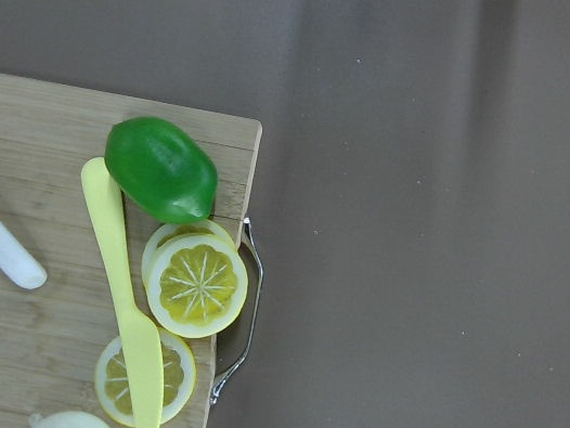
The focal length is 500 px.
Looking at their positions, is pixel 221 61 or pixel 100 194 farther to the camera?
pixel 221 61

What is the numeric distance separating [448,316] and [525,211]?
0.086 m

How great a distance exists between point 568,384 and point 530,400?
1.07 inches

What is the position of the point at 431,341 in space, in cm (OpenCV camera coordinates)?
(9.4, 8.2, 31.9)

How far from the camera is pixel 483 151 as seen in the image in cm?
32.9

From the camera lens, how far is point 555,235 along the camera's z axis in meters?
0.324

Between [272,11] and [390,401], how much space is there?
268 millimetres

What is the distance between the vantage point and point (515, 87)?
1.089 ft

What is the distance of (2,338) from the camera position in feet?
1.006

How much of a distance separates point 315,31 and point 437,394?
0.823ft

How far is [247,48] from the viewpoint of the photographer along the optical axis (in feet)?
1.103

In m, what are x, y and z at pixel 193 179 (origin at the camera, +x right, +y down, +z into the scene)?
(-0.049, -0.019, 0.273)

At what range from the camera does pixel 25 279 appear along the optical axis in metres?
0.300

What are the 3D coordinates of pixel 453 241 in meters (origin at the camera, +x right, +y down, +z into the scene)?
(0.110, 0.018, 0.324)

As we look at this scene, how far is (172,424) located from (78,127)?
190mm

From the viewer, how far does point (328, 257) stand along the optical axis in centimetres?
32.4

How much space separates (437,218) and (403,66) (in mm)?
105

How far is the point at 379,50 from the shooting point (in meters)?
0.335

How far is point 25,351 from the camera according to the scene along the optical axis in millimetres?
306

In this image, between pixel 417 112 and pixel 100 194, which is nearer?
pixel 100 194

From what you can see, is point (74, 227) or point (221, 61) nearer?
point (74, 227)
